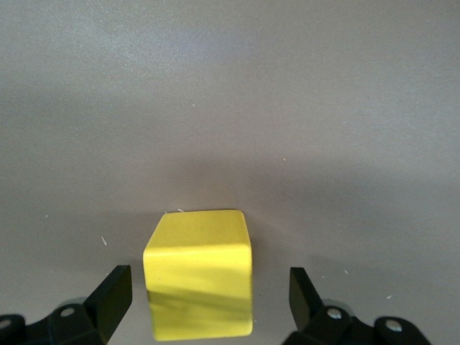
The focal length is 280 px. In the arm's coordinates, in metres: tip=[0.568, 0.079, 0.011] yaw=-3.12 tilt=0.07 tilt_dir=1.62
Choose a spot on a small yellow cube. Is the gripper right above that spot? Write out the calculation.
Small yellow cube: pixel (200, 281)
Where the gripper would land: (213, 274)
Offset right in the picture ≈ -0.004 m
Offset up in the picture ≈ 0.016 m, after correcting for the viewing angle (in raw pixels, the point is below the landing spot)
Picture right, in the arm's axes = (cos(yaw), sin(yaw)) = (cos(-3.12), sin(-3.12)) = (-1.000, -0.022)
Picture up, in the arm's axes = (-sin(yaw), cos(yaw)) = (0.022, -1.000)
Move = offset right × picture right + offset up × picture up = -0.004 × (-1.000, -0.022) + 0.016 × (0.022, -1.000) = (0.004, -0.016) m
Target = tip + move = (0.568, 0.079) + (0.004, -0.016) = (0.572, 0.063) m
Distance to move = √(0.004² + (-0.016)²) = 0.016 m
Lined up (within 0.02 m)? 0.016 < 0.02, so yes
